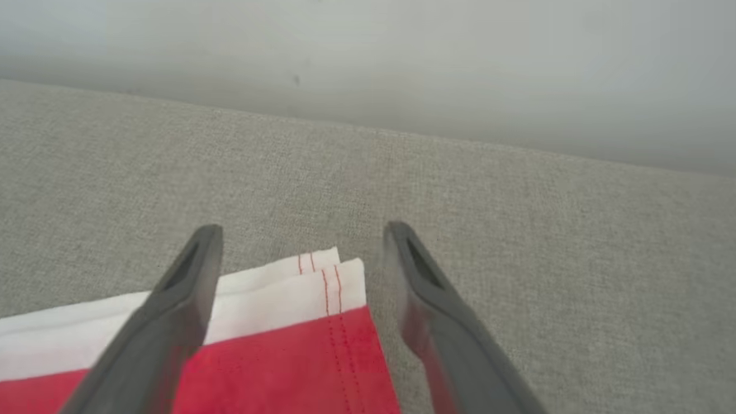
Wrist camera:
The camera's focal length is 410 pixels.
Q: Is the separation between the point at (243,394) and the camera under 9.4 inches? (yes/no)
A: yes
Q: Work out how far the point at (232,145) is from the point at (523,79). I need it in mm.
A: about 234 millimeters
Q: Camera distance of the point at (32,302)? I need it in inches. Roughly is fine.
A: about 6 inches
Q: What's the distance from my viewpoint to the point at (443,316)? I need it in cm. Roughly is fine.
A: about 8 centimeters
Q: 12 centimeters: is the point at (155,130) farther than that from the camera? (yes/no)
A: yes
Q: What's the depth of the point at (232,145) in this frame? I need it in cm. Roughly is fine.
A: about 21 centimeters
